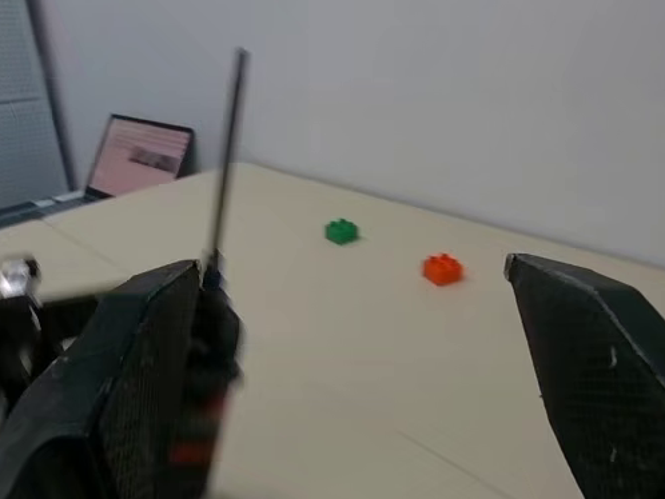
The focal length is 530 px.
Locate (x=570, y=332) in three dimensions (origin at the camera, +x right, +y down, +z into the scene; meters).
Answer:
(0.036, 0.013, 0.082)

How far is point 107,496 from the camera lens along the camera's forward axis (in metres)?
0.060

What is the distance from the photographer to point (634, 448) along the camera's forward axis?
6.8 cm

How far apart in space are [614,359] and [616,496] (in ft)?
0.059

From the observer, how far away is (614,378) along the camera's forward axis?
0.235 feet

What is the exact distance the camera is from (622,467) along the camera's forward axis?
0.232 ft

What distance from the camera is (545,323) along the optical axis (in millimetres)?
90

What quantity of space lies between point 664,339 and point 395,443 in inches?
13.44

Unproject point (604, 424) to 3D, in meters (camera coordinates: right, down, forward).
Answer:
(0.037, 0.024, 0.074)

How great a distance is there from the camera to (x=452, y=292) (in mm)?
591

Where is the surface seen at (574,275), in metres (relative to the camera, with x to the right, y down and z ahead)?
(0.038, 0.004, 0.084)

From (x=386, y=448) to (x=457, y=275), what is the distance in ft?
0.896

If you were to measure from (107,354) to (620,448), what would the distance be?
2.62 inches

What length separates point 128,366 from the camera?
64 mm

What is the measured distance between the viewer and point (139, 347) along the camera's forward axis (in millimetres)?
68

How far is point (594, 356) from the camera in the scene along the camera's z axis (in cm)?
7.6
